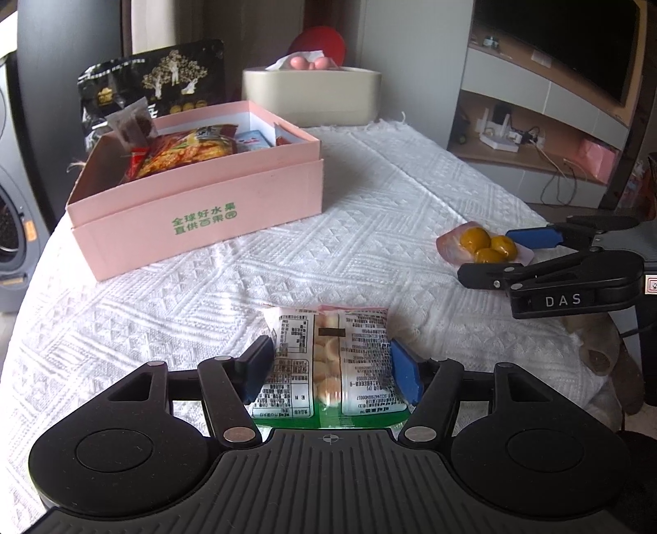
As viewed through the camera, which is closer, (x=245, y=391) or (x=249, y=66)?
(x=245, y=391)

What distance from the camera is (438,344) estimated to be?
17.2 cm

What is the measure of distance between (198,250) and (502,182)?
62.82 inches

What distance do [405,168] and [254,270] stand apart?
24.8 centimetres

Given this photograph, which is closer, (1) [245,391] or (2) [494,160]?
(1) [245,391]

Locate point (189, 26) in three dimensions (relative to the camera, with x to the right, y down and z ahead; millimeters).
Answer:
(-296, -521, 444)

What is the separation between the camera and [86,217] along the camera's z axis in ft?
0.519

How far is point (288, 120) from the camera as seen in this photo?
44.4 cm

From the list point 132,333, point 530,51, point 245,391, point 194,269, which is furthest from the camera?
point 530,51

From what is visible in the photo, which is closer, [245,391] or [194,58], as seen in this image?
[245,391]

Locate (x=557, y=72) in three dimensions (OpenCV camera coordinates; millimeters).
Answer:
(1297, -1130, 1095)

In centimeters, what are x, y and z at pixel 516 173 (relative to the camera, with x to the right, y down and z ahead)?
(98.9, -51.9, 134.6)

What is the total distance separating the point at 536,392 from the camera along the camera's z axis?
7.1 cm

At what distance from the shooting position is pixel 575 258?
14.2 centimetres

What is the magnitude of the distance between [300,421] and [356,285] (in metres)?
0.107

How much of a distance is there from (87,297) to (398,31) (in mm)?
1172

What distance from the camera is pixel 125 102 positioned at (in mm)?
330

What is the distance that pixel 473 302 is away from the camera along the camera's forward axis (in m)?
0.198

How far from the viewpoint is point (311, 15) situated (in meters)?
0.934

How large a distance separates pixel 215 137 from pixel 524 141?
6.496ft

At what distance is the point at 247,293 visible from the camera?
193mm

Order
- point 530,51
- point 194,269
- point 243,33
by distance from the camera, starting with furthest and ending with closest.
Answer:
point 530,51 > point 243,33 > point 194,269

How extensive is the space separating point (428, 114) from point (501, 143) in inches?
25.89
